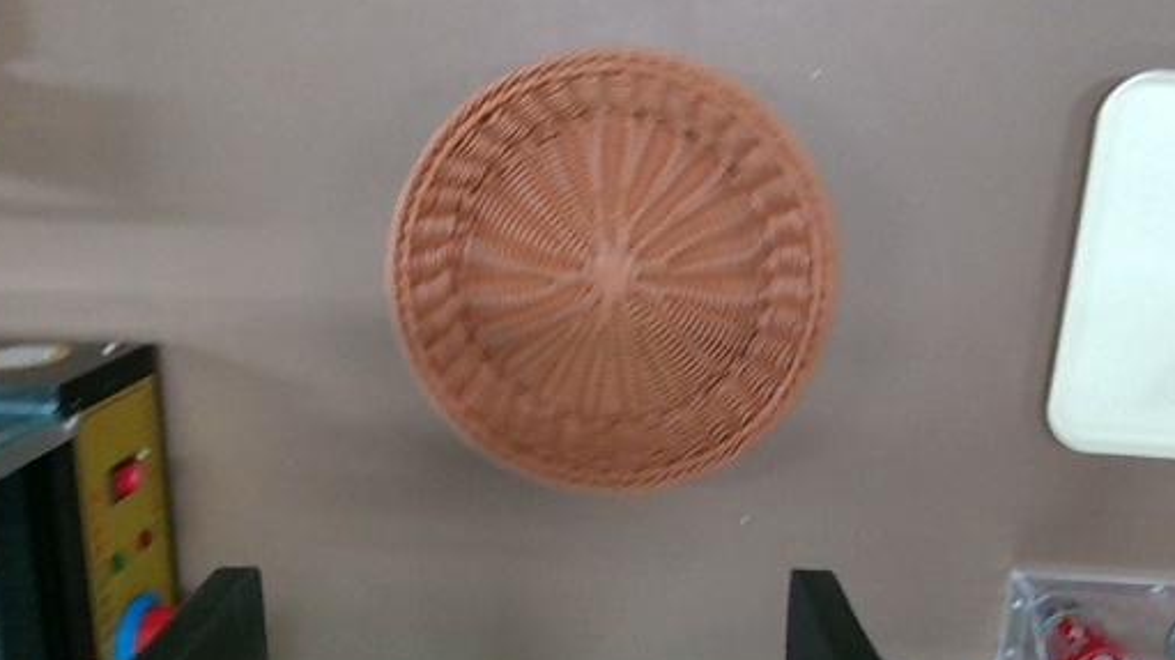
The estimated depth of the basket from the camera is 62.8 centimeters.
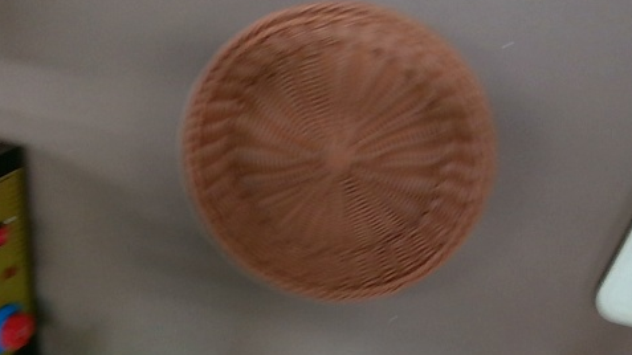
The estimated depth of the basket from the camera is 52.4 centimeters.
